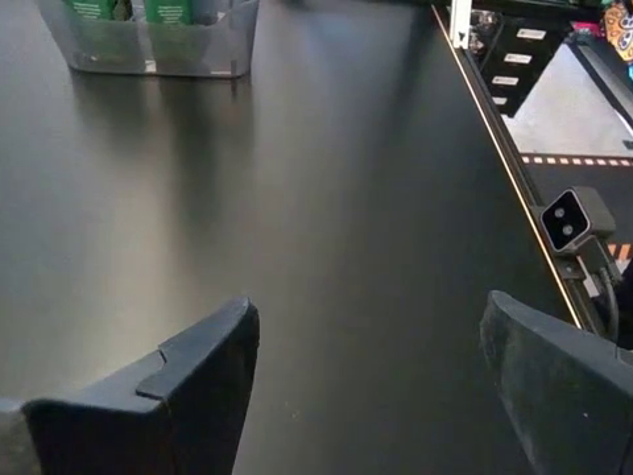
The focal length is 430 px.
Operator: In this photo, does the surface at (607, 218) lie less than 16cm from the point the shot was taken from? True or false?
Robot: False.
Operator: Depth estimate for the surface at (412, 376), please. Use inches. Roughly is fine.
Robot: 12in.
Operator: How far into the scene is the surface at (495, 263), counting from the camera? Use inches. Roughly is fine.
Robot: 14in.
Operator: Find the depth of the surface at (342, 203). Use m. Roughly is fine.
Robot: 0.38m.
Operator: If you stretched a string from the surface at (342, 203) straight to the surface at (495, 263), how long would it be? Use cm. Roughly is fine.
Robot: 14cm.
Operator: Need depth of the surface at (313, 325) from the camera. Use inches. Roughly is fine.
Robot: 12in.
